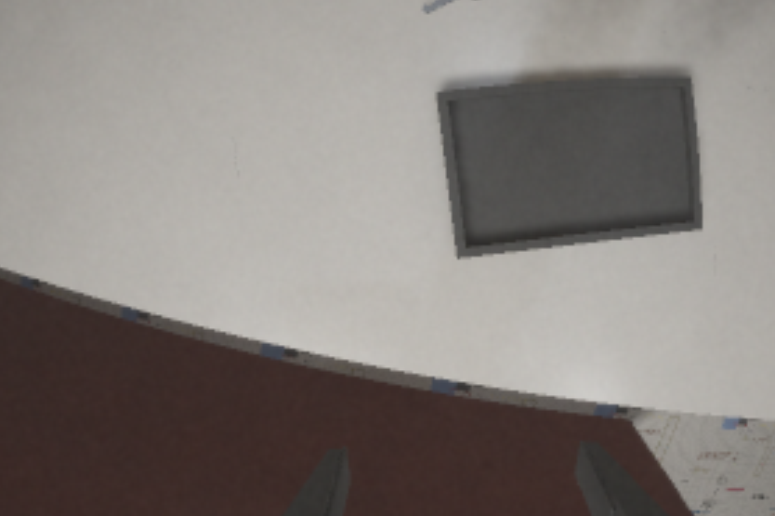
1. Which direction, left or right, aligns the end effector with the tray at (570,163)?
right
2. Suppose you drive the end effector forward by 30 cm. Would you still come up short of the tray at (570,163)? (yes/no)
No
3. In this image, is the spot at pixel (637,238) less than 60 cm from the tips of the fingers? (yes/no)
Yes
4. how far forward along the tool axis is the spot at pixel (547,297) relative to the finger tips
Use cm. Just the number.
19.8
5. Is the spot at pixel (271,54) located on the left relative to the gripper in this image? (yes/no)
Yes
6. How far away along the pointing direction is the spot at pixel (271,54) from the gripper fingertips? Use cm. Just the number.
20.9
